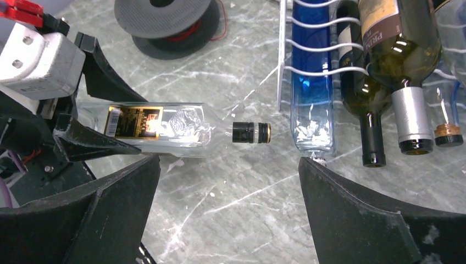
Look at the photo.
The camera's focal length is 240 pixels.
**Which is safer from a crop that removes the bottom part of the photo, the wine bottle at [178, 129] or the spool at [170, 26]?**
The spool.

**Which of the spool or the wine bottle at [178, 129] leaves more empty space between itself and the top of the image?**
The wine bottle.

